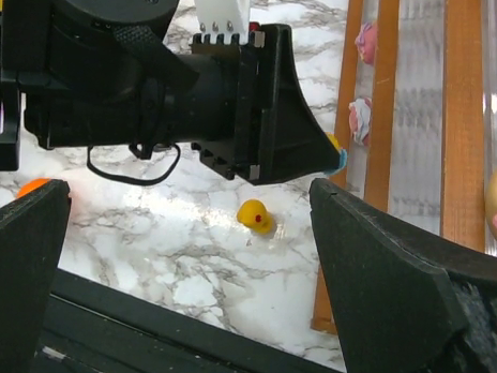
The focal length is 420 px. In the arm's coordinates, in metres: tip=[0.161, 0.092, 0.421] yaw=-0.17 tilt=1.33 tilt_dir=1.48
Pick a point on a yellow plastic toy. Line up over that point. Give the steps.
Yellow plastic toy: at (255, 217)
Going straight down, the gripper lands at: (302, 291)
Offset right in the picture ≈ -0.041 m
Offset up in the picture ≈ 0.082 m
Picture right, in the arm's axes = (cos(yaw), sin(yaw)) = (cos(-0.17), sin(-0.17)) = (0.986, -0.169)
Picture up, in the arm's axes = (-sin(yaw), cos(yaw)) = (0.169, 0.986)
Move = offset right × picture right + offset up × picture up = -0.041 × (0.986, -0.169) + 0.082 × (0.169, 0.986) = (-0.027, 0.088) m
Goal = tip + move = (0.161, 0.092) + (-0.027, 0.088) = (0.134, 0.180) m
Length of the move = √((-0.027)² + 0.088²) = 0.092 m
Lined up already (within 0.02 m)? 0.092 ≥ 0.02, so no
